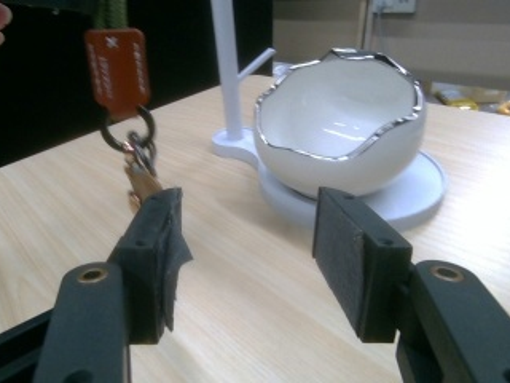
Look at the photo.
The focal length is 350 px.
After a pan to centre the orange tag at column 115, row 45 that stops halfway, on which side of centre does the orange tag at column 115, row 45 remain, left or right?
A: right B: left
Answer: B
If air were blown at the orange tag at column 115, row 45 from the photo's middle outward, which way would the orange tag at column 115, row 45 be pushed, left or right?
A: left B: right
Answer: A
